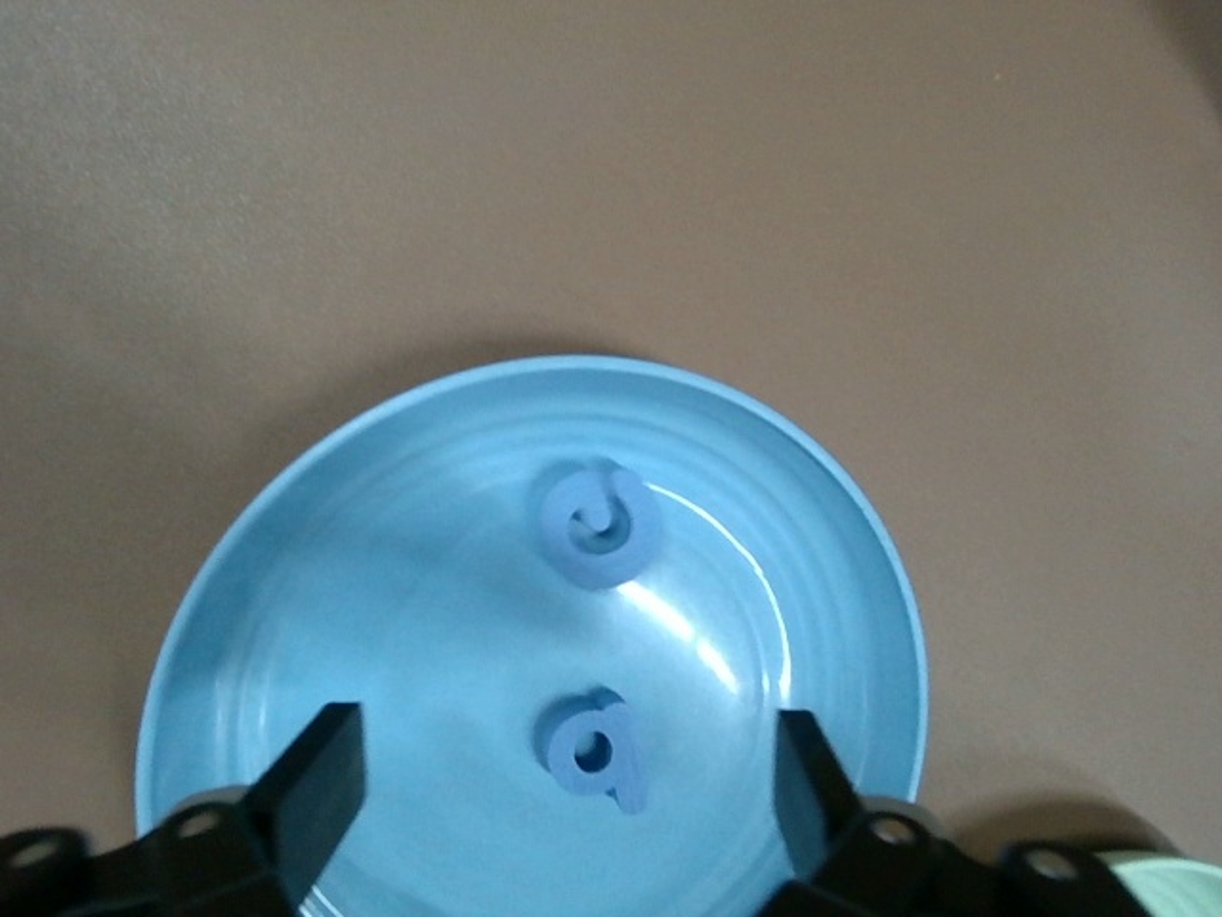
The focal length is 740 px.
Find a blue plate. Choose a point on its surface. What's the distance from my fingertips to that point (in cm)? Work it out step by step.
Where the fingertips would meet: at (570, 746), depth ≈ 16.4 cm
Blue plate: at (388, 577), depth ≈ 18.7 cm
Forward = object depth − fingertip depth = 18.7 − 16.4 = 2.3 cm
Right of the fingertips ≈ -4.7 cm
Down from the fingertips ≈ -3.4 cm
Total distance = √(forward² + right² + down²) = √(2.3² + (-4.7)² + (-3.4)²) = 6.2 cm
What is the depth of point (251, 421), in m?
0.182
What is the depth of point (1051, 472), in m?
0.246
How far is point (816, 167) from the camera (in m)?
0.216
